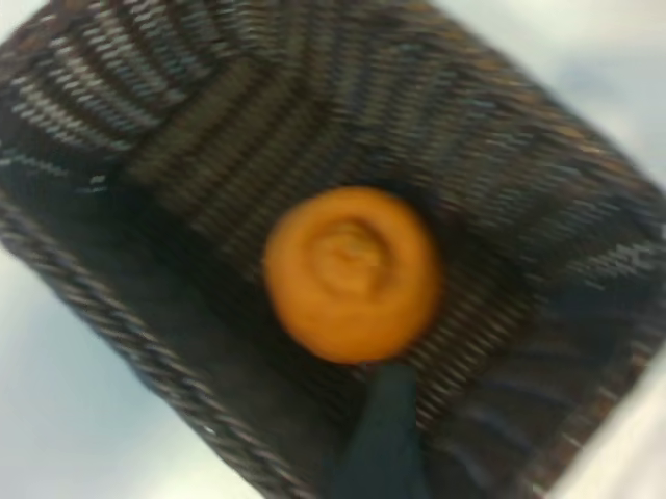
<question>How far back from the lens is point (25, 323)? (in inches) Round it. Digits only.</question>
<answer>13</answer>
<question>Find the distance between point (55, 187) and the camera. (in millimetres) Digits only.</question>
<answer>286</answer>
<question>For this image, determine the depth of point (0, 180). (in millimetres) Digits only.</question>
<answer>242</answer>
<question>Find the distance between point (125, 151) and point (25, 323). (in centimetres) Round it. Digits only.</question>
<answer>12</answer>
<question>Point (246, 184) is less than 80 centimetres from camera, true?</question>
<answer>yes</answer>
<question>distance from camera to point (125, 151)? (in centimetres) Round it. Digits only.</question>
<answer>32</answer>
